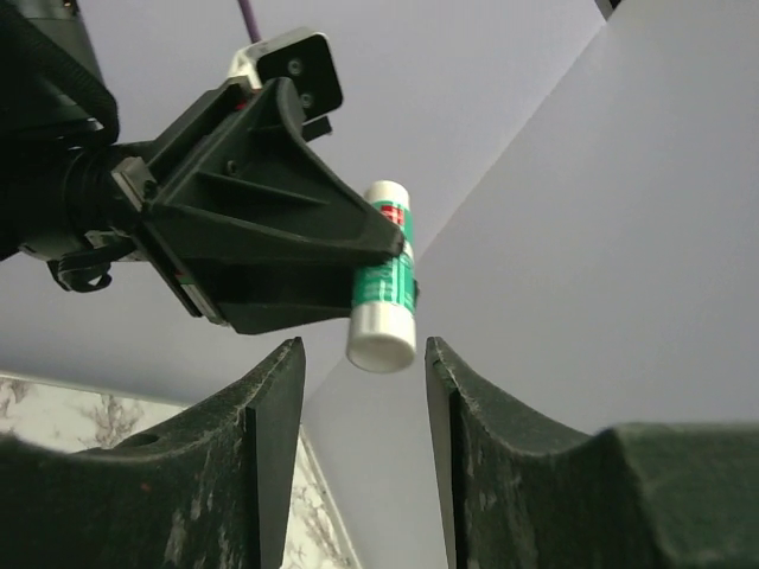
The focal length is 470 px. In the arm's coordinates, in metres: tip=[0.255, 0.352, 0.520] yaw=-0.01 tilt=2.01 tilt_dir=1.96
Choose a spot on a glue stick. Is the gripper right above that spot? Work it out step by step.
Glue stick: at (383, 325)
Where the gripper would land: (364, 348)
Offset right in the image: about -0.005 m (measured in the arm's xy plane; from this camera angle, the point appears right of the landing spot)
Offset up in the image: about -0.017 m (measured in the arm's xy plane; from this camera angle, the point appears above the landing spot)
Image right, in the arm's axes = (cos(yaw), sin(yaw)) = (cos(-0.01), sin(-0.01)) = (1.000, -0.010)
Image up, in the arm's axes = (-sin(yaw), cos(yaw)) = (0.010, 1.000)
Move = offset right * image right + offset up * image up = -0.005 * (1.000, -0.010) + (-0.017) * (0.010, 1.000) = (-0.005, -0.017) m
Target = tip + move = (0.255, 0.352) + (-0.005, -0.017) = (0.250, 0.335) m
Distance to move = sqrt((-0.005)^2 + (-0.017)^2) = 0.018 m
Lined up (within 0.02 m)? 0.018 < 0.02, so yes
